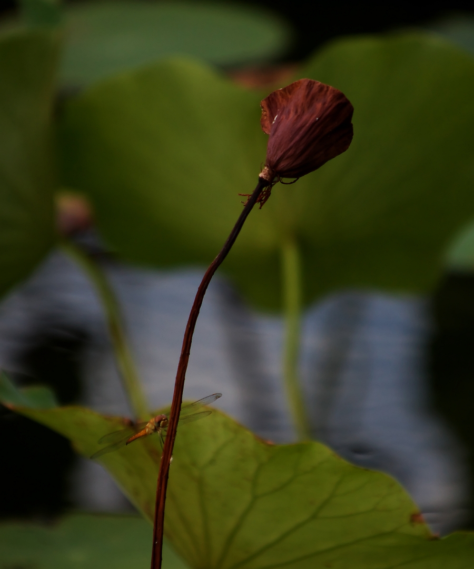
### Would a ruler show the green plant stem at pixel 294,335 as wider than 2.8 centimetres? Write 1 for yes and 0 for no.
0

